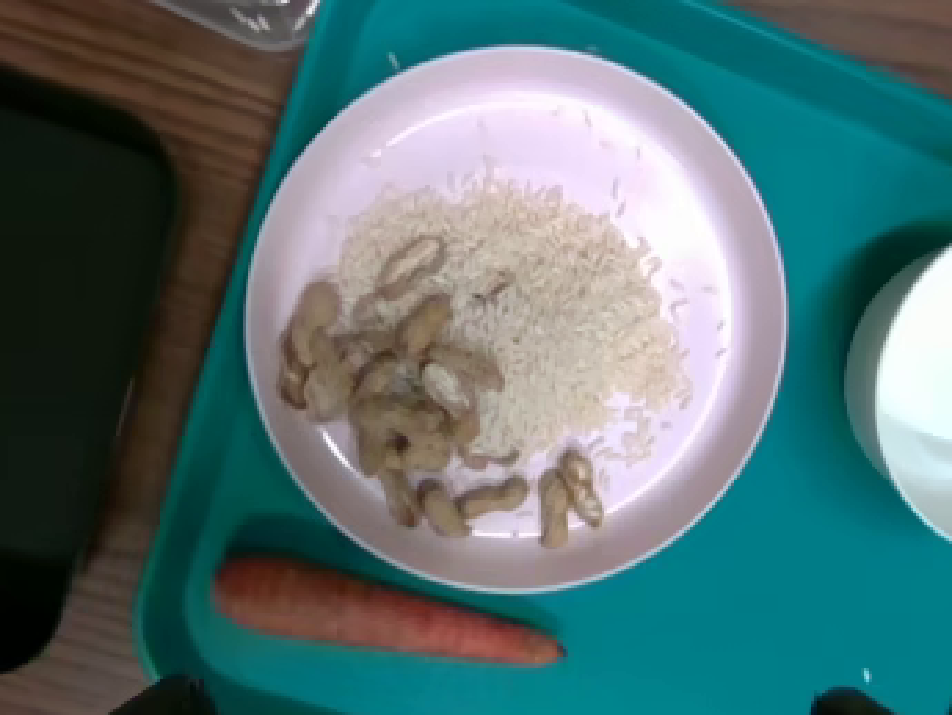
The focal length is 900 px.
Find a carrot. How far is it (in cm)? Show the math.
Location: (296, 600)
Endpoints: (216, 580), (547, 663)
Size in pixels = sqrt((547 - 216)**2 + (663 - 580)**2) = 341 px
Physical size ~ 12.2 cm
Distance = focal length * physical size / size in pixels = 900 * 12.2 / 341 = 32.2 cm
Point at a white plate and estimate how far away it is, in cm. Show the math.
Location: (533, 114)
Endpoints: (516, 48), (516, 589)
Size in pixels = 589 - 48 = 541 px
Physical size ~ 18.7 cm
Distance = focal length * physical size / size in pixels = 900 * 18.7 / 541 = 31.1 cm
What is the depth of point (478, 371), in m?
0.30
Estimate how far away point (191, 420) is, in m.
0.30
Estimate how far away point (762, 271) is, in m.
0.32
